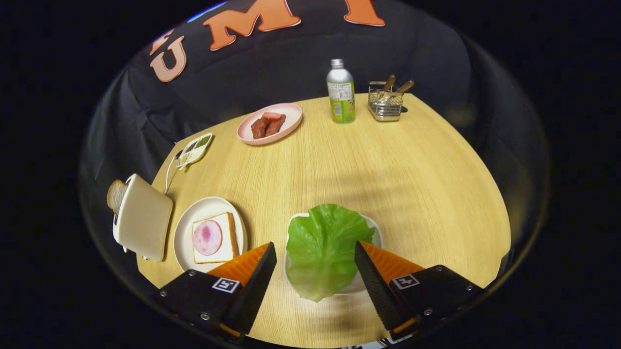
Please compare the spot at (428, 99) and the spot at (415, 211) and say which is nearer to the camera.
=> The spot at (415, 211)
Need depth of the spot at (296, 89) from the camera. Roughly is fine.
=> 58 centimeters
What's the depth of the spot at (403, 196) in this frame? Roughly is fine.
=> 24 centimeters
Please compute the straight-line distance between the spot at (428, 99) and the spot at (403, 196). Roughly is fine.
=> 64 centimeters
